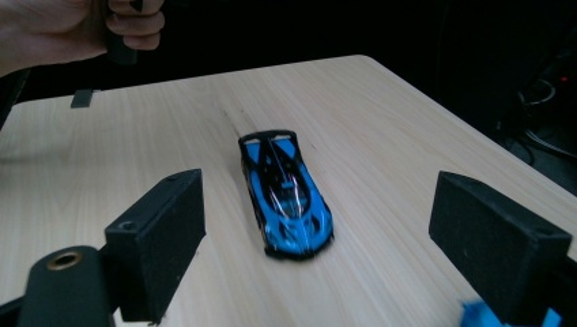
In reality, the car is 2.5 inches wide.
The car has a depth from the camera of 10.6 inches.
